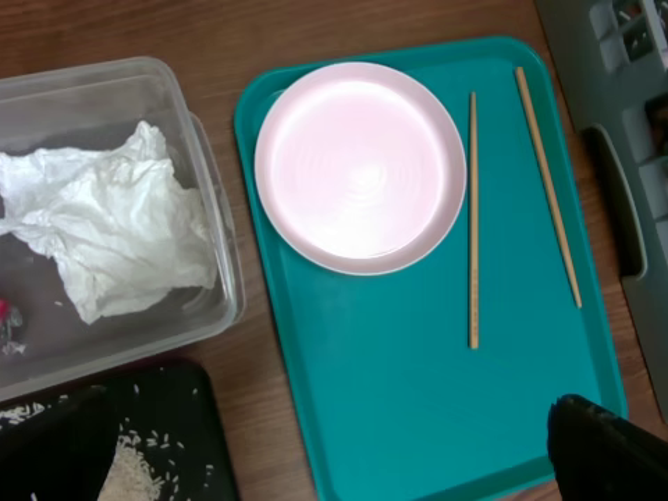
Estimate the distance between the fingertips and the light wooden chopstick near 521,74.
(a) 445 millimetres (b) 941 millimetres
a
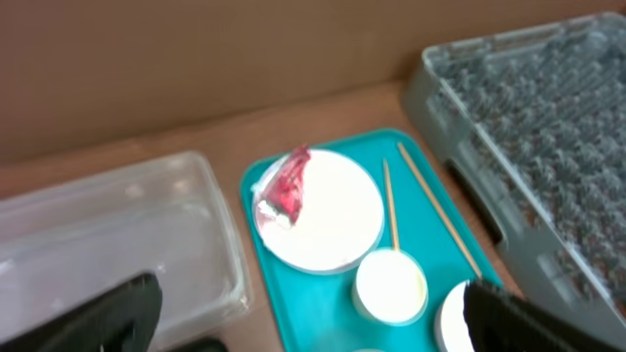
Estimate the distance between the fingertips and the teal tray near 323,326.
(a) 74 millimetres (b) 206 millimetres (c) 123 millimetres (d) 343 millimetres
d
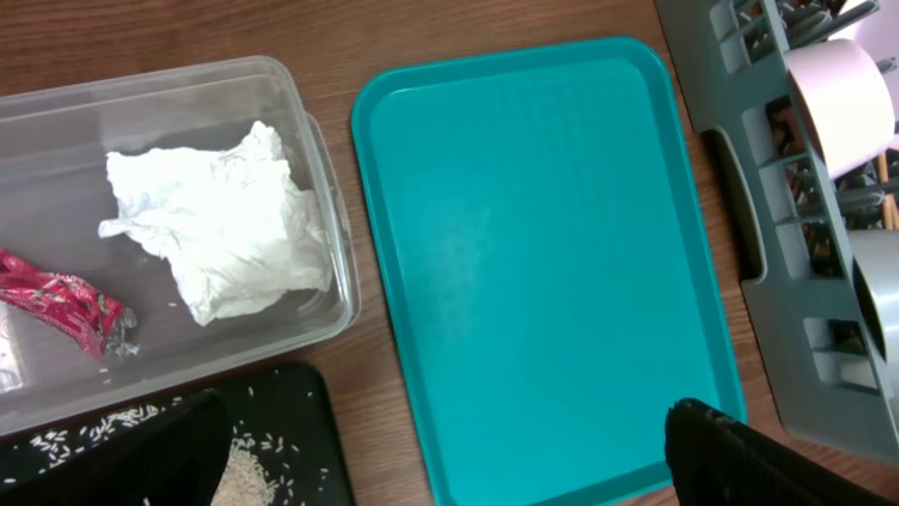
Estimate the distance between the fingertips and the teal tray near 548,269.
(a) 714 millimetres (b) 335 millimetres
b
